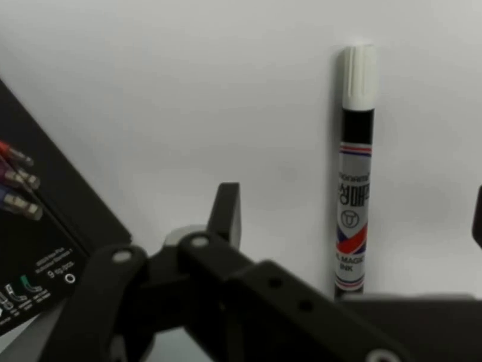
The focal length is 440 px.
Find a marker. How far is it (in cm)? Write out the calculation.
Pixel: (354, 182)
Edge pixels: (339, 170), (369, 172)
Size in pixels = sqrt((369 - 339)**2 + (172 - 170)**2) = 30 px
Actual size ~ 1.4 cm
Distance = focal length * actual size / size in pixels = 440 * 1.4 / 30 = 20.5 cm
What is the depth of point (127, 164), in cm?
23.2
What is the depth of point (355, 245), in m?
0.221
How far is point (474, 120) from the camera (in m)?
0.210
